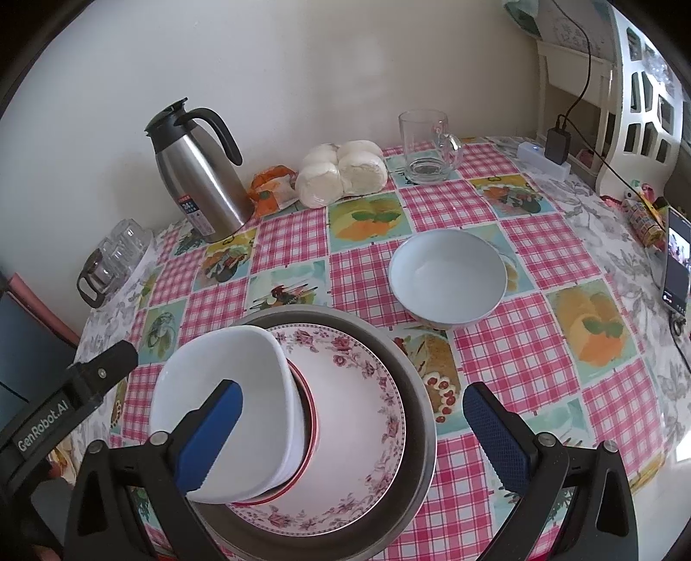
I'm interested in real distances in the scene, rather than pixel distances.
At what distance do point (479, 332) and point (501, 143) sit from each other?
0.478 m

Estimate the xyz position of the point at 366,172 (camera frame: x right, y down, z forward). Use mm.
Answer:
(26, -203, 374)

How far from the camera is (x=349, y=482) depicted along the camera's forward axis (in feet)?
0.566

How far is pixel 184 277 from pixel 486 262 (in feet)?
1.554

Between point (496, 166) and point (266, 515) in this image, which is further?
point (496, 166)

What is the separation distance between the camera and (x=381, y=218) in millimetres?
368

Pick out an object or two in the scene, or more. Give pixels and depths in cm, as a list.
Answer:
- floral-rimmed round plate (363, 414): 20.3 cm
- round white bowl (447, 276): 26.4 cm
- red-rimmed dish (313, 425): 14.1 cm
- grey metal pan (415, 389): 18.3 cm
- dull round metal pan (421, 414): 17.2 cm
- white square bowl (259, 367): 15.7 cm

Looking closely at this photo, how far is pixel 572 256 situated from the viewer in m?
0.263

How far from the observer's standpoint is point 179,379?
6.07 inches

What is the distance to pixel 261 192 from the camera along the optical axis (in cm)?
42.1

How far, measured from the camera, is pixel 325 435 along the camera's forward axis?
201mm

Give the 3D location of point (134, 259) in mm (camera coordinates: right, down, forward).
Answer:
(-540, -113, 495)

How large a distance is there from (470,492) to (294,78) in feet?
2.269

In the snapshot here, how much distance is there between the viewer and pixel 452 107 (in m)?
0.453

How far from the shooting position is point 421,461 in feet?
0.508

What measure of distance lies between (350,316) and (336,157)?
0.312 metres

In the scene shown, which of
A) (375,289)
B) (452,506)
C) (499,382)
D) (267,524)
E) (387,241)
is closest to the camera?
(267,524)
